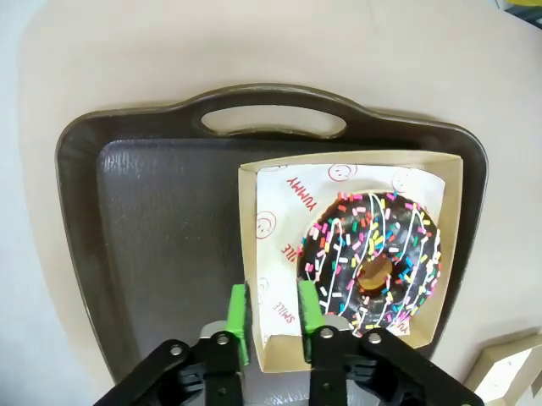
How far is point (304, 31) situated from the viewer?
169mm

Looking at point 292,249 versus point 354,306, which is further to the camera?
point 292,249

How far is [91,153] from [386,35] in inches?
8.32

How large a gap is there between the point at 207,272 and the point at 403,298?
0.442 feet

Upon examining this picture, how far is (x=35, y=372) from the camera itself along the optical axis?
285 millimetres

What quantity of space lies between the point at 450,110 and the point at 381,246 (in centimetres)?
11.2

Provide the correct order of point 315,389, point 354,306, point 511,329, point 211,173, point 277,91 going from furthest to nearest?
point 511,329
point 211,173
point 354,306
point 277,91
point 315,389

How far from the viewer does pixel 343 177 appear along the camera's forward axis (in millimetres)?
174

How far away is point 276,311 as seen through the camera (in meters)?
0.212

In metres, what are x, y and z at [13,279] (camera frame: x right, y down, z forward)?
(-0.269, 0.076, 0.234)

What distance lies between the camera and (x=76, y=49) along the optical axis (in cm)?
17.0

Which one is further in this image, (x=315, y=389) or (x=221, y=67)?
(x=221, y=67)

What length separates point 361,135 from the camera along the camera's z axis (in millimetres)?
176

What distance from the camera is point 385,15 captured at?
163 millimetres

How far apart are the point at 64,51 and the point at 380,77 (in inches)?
8.89

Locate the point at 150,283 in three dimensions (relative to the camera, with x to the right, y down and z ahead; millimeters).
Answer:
(-93, 59, 220)

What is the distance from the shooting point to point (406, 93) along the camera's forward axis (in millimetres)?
179

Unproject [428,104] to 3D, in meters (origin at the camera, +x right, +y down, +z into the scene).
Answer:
(0.107, -0.070, 0.181)

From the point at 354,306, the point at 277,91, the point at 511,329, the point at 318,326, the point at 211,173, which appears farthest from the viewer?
the point at 511,329

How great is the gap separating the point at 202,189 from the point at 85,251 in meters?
0.102

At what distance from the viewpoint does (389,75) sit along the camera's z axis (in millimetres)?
176

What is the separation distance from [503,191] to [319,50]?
18.1cm

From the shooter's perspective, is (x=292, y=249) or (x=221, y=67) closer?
(x=221, y=67)
